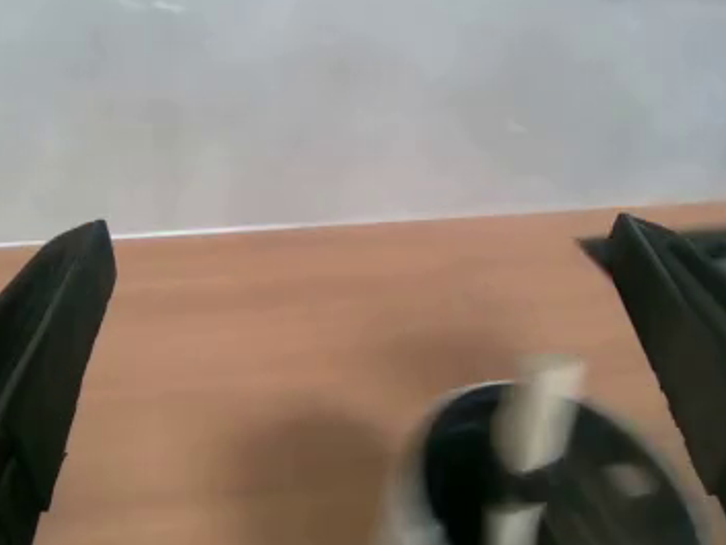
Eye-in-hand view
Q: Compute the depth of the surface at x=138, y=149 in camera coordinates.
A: 67.6 cm
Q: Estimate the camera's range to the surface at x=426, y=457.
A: 33.5 cm
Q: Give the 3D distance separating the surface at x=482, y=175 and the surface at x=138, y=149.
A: 42.6 cm
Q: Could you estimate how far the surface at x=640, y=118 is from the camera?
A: 89.6 cm
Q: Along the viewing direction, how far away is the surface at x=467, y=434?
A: 36.0 cm
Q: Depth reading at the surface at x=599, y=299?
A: 81.9 cm
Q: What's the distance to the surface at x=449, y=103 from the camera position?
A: 77.5 cm
